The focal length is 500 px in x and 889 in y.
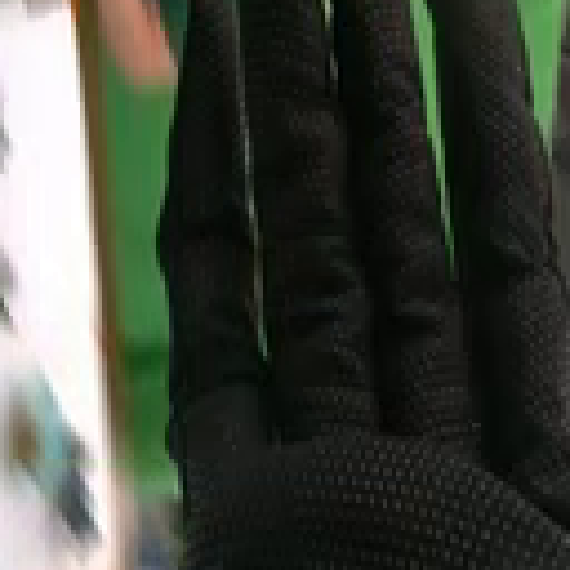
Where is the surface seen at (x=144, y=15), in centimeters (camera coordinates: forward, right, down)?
(85.5, -22.3, -24.8)

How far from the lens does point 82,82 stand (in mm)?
397

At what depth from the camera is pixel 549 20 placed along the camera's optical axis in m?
1.190

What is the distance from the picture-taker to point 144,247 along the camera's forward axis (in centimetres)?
141.2

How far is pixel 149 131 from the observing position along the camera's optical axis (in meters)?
1.342

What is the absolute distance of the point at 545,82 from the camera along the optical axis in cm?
121.2

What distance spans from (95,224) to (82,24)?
8.8cm

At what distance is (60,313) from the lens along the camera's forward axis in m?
0.361

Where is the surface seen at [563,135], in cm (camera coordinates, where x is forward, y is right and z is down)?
(220.8, 132.6, -40.0)

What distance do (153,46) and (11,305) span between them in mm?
626

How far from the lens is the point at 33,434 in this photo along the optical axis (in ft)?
1.053

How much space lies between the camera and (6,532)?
0.963 feet

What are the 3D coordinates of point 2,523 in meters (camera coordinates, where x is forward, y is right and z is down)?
(0.290, -0.143, 0.069)

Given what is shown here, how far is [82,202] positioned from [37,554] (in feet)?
0.464

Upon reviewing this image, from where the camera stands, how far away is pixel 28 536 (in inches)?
12.53
